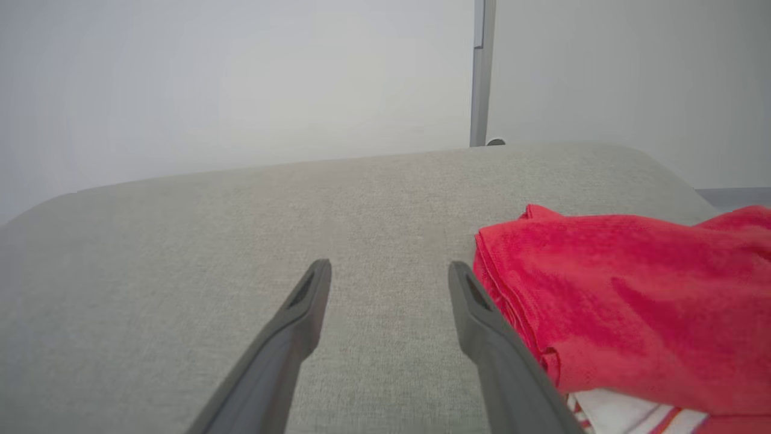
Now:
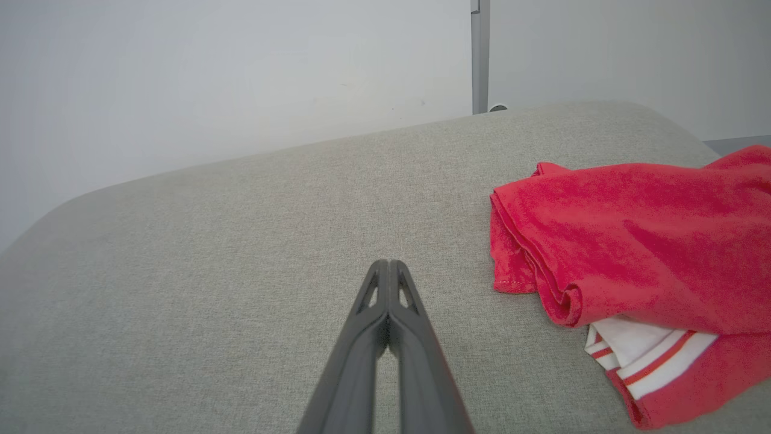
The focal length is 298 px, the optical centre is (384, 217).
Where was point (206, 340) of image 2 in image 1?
[156, 368]
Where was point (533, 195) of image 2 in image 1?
[519, 240]
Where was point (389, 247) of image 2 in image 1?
[364, 281]
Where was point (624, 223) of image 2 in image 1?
[612, 281]
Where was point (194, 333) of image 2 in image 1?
[145, 359]
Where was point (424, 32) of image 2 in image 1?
[426, 63]
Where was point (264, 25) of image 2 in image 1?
[268, 41]
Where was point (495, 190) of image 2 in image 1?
[480, 231]
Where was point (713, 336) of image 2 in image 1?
[703, 415]
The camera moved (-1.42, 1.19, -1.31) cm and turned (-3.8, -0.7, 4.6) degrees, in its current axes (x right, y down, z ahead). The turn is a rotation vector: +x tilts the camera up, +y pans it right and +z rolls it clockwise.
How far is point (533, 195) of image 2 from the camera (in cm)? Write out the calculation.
In image 1: (519, 240)
Lens distortion: small
Without the rotation = (519, 240) rotated by (3.8, 0.7, -4.6) degrees = (524, 209)
Parallax in y = 209 - 195 = 14 px
Pixels from centre = 209 - 217 = -8 px
Depth = (focal length · move down - pixels from centre · move ahead) / parallax = (298 · 1.19 - (-8) · (-1.31)) / 14 = (354.62 - 10.48) / 14 = 344.14 / 14 = 24.6 cm
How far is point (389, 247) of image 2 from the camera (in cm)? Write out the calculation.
In image 1: (364, 281)
Lens distortion: small
Without the rotation = (364, 281) rotated by (3.8, 0.7, -4.6) degrees = (372, 262)
Parallax in x = 372 - 389 = -17 px
Pixels from centre = 372 - 384 = -12 px
Depth = (focal length · move right - pixels from centre · move ahead) / parallax = (298 · (-1.42) - (-12) · (-1.31)) / (-17) = (-423.16 - 15.72) / (-17) = -438.88 / (-17) = 25.8 cm
